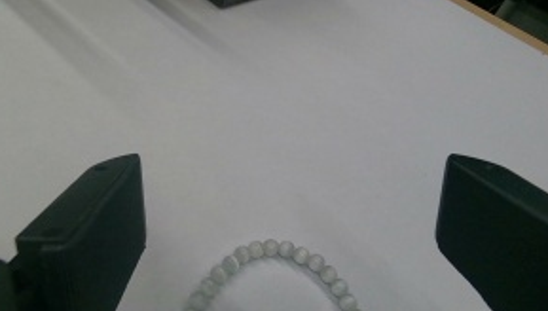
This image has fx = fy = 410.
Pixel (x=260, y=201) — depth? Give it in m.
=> The camera is separated from pixel (x=260, y=201) by 0.163 metres.
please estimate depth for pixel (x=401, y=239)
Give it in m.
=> From the viewpoint of this photo, pixel (x=401, y=239) is 0.171 metres away.
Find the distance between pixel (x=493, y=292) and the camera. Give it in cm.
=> Pixel (x=493, y=292) has a depth from the camera of 8.4 centimetres.
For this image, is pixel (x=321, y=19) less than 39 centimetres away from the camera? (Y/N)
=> Y
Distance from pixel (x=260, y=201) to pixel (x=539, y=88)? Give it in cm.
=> Pixel (x=539, y=88) and pixel (x=260, y=201) sit about 26.4 centimetres from each other.
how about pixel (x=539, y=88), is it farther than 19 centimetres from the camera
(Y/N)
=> Y
